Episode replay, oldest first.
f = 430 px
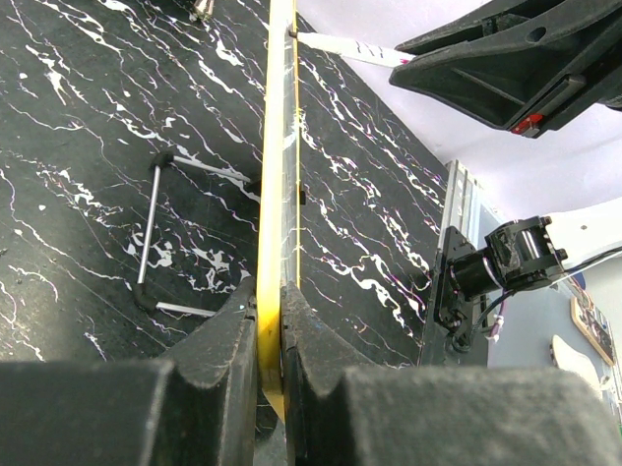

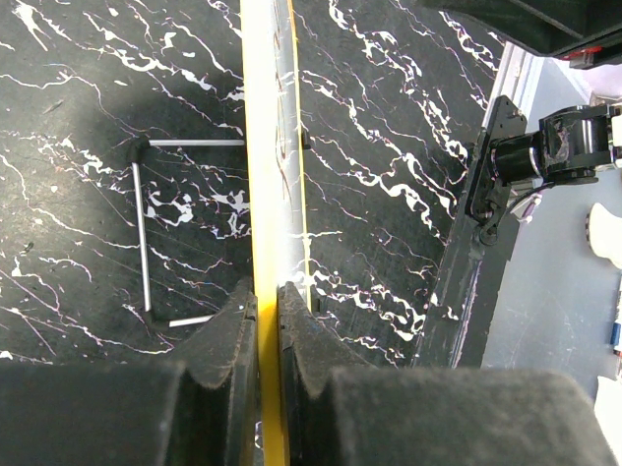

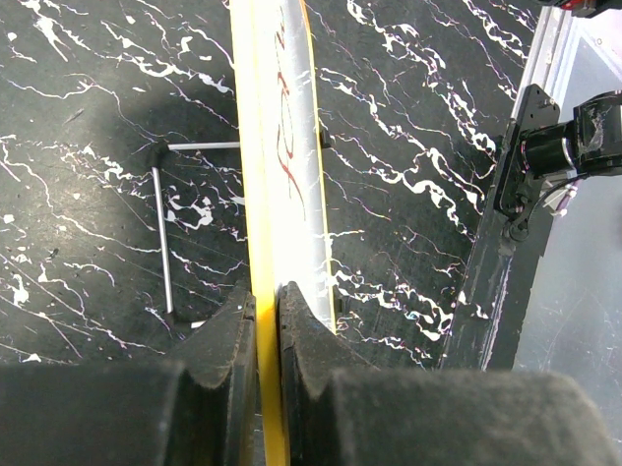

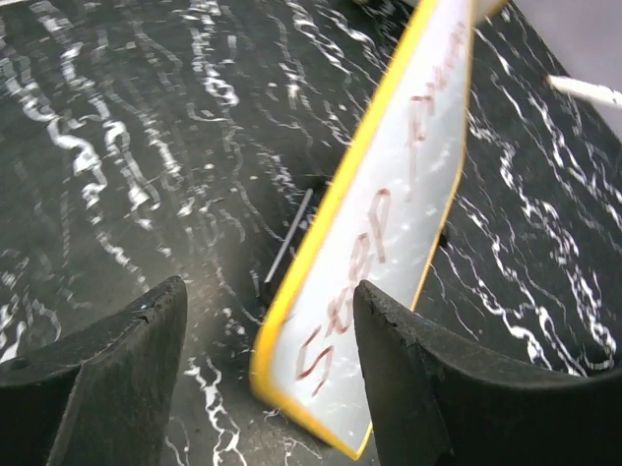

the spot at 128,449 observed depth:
8.6 centimetres
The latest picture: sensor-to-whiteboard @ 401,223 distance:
31.5 centimetres
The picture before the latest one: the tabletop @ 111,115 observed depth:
32.8 centimetres
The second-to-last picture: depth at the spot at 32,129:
29.8 centimetres
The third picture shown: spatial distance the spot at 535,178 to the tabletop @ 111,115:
53.1 centimetres
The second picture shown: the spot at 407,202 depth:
51.7 centimetres
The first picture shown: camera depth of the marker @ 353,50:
26.2 centimetres
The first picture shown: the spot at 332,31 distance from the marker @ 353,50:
54.2 centimetres
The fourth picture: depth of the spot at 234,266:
41.9 centimetres
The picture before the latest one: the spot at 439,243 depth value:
50.8 centimetres
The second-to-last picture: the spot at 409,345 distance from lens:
47.4 centimetres
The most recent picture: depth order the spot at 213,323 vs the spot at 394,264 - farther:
the spot at 213,323
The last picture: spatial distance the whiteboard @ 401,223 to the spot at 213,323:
19.9 centimetres
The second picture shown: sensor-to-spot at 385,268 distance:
48.9 centimetres
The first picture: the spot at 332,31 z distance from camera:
74.8 centimetres
